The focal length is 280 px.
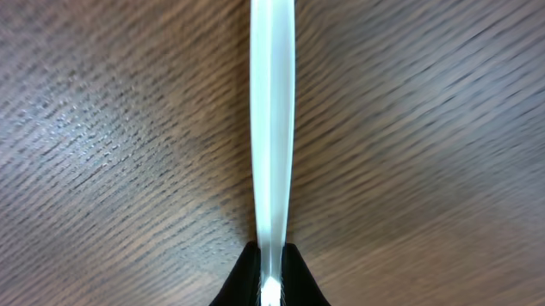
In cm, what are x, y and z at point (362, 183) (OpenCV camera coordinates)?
(3.0, 1.0, 9.3)

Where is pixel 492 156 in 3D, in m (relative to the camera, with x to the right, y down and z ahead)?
(0.075, 0.001, 0.095)

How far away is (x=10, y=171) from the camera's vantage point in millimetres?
76

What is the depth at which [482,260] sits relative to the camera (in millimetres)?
120

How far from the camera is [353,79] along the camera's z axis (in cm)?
7.7

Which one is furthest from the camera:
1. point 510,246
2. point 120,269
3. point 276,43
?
point 510,246

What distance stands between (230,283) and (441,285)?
108mm

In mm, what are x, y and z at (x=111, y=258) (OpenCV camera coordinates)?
(-55, 36, 94)

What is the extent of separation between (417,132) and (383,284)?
0.071m

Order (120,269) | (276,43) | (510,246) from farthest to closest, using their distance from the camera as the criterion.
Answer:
1. (510,246)
2. (120,269)
3. (276,43)

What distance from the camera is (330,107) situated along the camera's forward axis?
0.079 metres

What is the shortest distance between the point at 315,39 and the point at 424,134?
0.046m

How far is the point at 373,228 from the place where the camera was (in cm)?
10.3

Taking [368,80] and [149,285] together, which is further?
[149,285]

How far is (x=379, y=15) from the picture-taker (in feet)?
0.229

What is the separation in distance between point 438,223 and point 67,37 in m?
0.130

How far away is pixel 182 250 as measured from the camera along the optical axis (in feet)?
0.316

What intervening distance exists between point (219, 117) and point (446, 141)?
72 mm

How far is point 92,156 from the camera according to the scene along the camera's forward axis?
0.077 meters

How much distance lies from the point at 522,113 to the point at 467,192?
0.101ft

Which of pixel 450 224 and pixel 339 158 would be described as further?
pixel 450 224

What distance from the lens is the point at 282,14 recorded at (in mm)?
67
